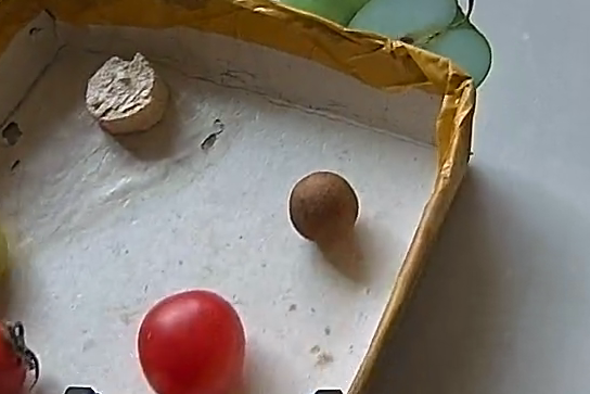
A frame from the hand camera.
<question>Determine the physical width of the small brown round fruit at (322, 205). Answer in m. No need to be exact. Reply in plain English.</question>
<answer>The breadth of the small brown round fruit at (322, 205) is about 0.02 metres.</answer>
